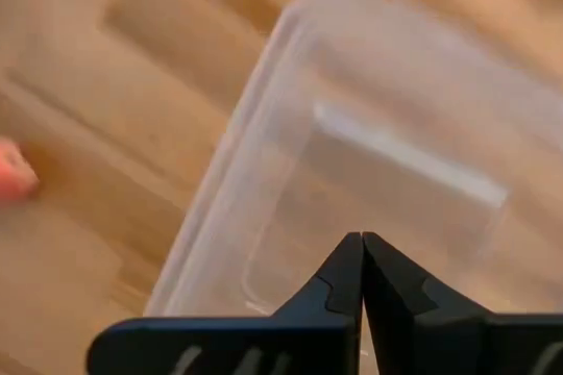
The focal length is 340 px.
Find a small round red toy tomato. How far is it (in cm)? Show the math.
Location: (15, 177)
Edges: (15, 144), (15, 200)
Apparent span = 200 - 144 = 56 px
Actual span: about 2.8 cm
Depth = focal length * actual span / apparent span = 340 * 2.8 / 56 = 17.0 cm
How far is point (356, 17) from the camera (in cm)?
17.9
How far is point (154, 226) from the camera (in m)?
0.176
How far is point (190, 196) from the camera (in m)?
0.177
